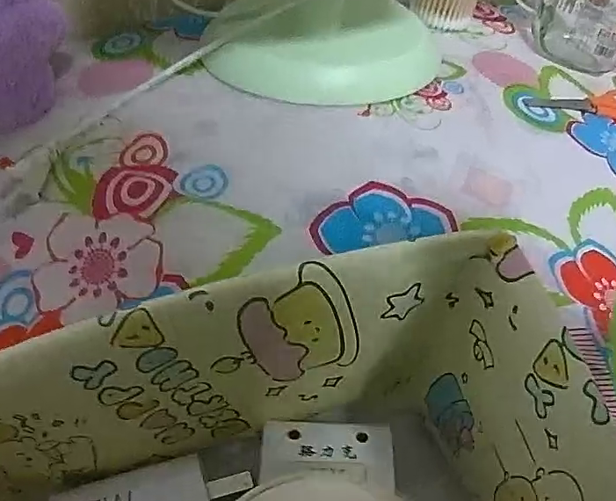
which one is more distant the yellow cartoon-print storage box near (217, 336) or point (410, 387)
Answer in a sentence.
=> Point (410, 387) is the more distant one.
Which one is more distant from the lens: point (547, 279) or point (225, 47)? Tell me briefly.
=> Point (225, 47), I'd say.
